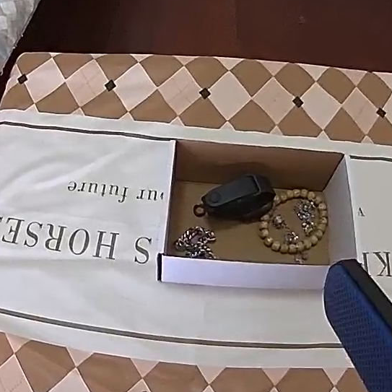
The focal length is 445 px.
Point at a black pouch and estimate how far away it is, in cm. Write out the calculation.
Location: (237, 197)
Endpoints: (207, 216), (272, 186)
Size in the image = sqrt((272 - 207)^2 + (216 - 186)^2) = 72 px
Actual size: about 7.2 cm
Depth = focal length * actual size / size in the image = 445 * 7.2 / 72 = 44.5 cm
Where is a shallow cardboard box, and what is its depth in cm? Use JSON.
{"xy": [242, 273], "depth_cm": 36.9}
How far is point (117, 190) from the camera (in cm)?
47.5
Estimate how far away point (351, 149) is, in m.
0.50
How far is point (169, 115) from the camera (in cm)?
53.5
